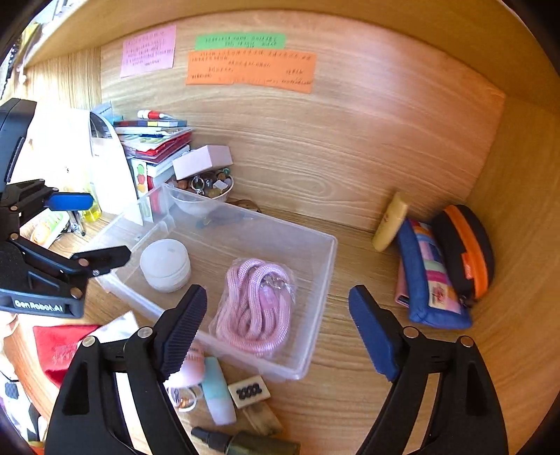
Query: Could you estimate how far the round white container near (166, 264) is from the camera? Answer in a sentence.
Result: Seen from the camera, the round white container near (166, 264) lies at a depth of 23.3 centimetres.
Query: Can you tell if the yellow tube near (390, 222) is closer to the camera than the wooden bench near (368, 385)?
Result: nope
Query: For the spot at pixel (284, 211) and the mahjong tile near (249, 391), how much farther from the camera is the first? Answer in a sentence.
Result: Compared with the mahjong tile near (249, 391), the spot at pixel (284, 211) is farther from the lens by 23.7 centimetres.
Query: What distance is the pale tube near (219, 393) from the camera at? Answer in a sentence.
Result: The range from the camera to the pale tube near (219, 393) is 15.2 centimetres.
